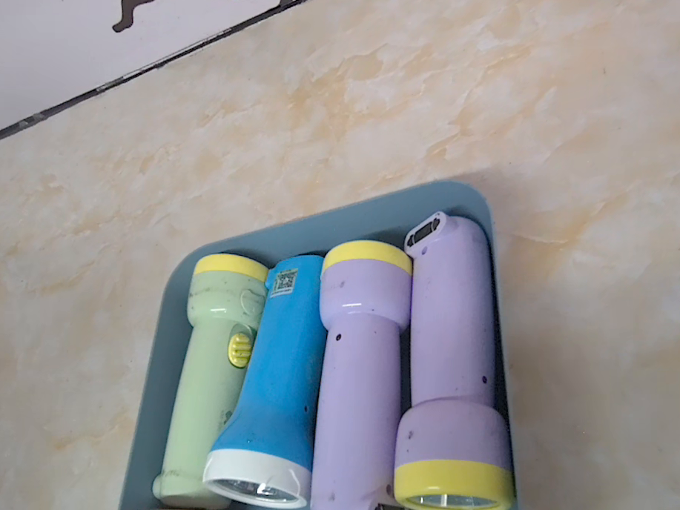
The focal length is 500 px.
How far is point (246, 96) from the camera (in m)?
0.414
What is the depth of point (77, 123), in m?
0.528
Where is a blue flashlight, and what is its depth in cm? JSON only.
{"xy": [259, 459], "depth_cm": 21.2}
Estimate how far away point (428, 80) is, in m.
0.331
